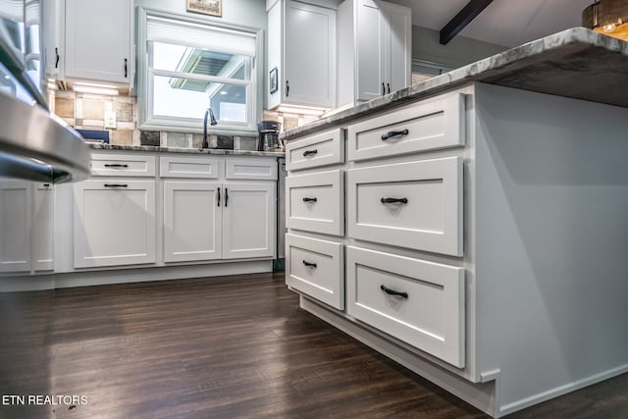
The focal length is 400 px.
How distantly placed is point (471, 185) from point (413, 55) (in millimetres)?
4097

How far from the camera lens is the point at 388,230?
1.33m

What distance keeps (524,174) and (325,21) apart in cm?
330

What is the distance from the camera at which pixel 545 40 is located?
0.88 m

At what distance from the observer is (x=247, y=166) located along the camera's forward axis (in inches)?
125

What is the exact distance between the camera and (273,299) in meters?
2.34

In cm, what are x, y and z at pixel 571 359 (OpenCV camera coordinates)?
(77, 45, 121)

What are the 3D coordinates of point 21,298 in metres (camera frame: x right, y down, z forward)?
(-0.30, 0.09, 0.41)

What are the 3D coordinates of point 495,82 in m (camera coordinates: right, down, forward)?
(0.48, -0.33, 1.06)

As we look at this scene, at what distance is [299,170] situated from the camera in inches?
79.0

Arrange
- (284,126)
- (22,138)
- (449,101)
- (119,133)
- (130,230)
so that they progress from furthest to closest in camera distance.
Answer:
1. (284,126)
2. (119,133)
3. (130,230)
4. (449,101)
5. (22,138)

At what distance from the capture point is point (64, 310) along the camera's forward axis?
6.80 ft

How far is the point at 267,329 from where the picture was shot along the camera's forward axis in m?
1.79

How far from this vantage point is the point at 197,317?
198 centimetres

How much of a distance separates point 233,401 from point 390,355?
59 centimetres

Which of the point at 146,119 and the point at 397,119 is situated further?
the point at 146,119

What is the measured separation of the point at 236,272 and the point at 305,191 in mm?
1498

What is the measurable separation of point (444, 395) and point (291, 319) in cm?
90

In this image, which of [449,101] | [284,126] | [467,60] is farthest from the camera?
[467,60]

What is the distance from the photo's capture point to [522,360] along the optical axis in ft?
3.64

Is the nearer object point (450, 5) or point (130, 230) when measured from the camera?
point (130, 230)

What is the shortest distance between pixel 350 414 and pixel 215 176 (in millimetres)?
2300

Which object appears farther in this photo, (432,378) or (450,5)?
(450,5)
